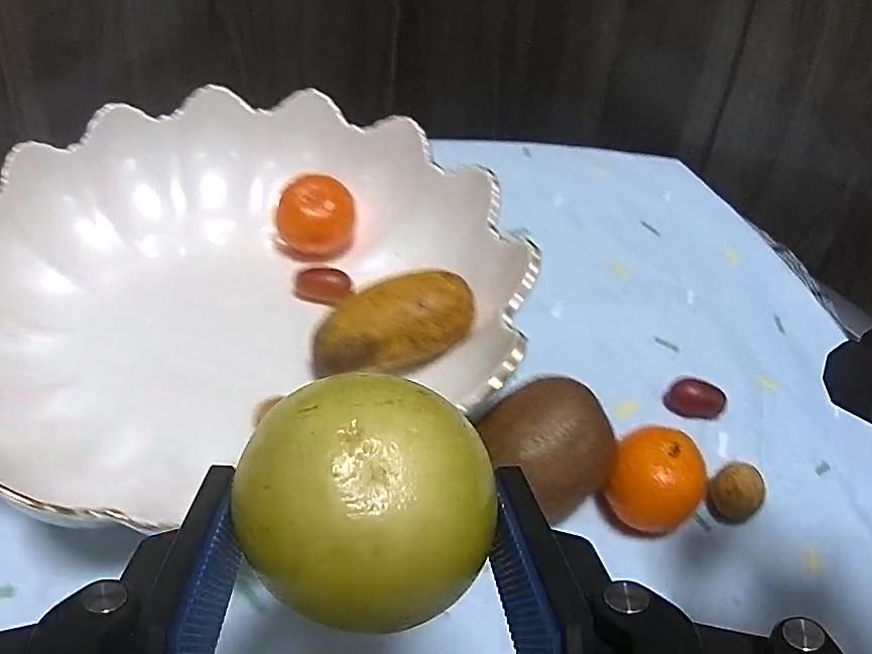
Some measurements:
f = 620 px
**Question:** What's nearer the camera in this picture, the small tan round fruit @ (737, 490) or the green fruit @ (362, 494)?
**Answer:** green fruit

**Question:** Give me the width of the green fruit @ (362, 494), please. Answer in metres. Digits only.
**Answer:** 0.043

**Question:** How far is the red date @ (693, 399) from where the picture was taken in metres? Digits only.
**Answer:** 0.279

